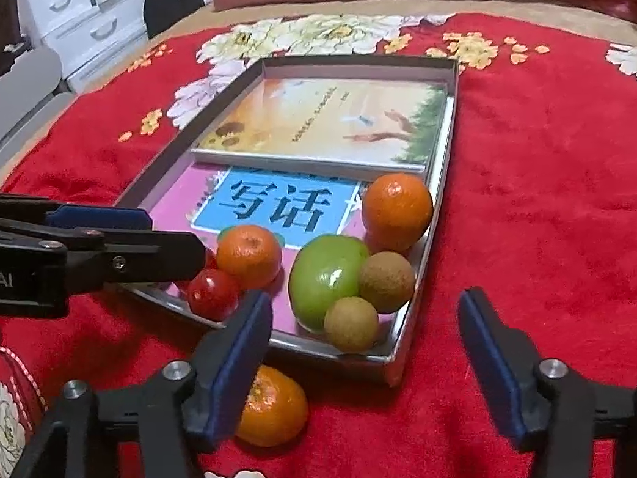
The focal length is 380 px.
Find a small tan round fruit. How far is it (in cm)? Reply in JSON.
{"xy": [387, 279], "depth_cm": 15.5}
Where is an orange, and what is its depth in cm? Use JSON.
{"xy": [275, 411], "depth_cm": 14.2}
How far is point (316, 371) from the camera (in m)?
0.173
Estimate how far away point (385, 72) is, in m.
0.376
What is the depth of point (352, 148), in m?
0.283
